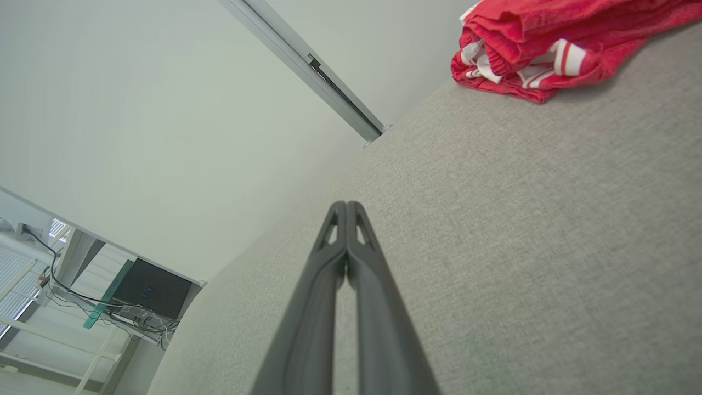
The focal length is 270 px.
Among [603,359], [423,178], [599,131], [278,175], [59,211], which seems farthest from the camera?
[59,211]

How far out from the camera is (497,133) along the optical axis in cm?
23.5

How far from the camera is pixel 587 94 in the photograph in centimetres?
19.4

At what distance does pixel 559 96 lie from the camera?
21.0cm

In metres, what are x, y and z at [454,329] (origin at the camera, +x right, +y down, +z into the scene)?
(0.067, 0.087, 0.167)

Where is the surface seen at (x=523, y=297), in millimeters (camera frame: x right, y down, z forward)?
(100, 60, 151)

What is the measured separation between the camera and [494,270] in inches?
6.71

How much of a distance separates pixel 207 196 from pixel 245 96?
38.1cm

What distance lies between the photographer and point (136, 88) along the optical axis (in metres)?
0.648

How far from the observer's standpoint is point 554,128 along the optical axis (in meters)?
0.198

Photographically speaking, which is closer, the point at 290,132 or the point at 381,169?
the point at 381,169

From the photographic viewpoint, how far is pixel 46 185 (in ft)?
2.752

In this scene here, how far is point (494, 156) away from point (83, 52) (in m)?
0.882

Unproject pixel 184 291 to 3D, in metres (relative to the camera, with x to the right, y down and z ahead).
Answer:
(-1.306, 0.786, 2.099)

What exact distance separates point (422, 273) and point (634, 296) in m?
0.117

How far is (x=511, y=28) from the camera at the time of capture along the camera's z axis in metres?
0.204

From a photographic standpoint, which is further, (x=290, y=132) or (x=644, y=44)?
(x=290, y=132)

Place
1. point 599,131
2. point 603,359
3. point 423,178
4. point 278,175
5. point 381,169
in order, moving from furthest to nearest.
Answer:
point 278,175 > point 381,169 > point 423,178 > point 599,131 > point 603,359

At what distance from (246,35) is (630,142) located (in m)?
0.658

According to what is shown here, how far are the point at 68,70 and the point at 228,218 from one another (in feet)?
1.839

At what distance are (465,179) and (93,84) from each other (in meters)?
0.880

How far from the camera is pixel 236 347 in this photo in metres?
0.342

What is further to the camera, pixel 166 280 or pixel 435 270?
pixel 166 280
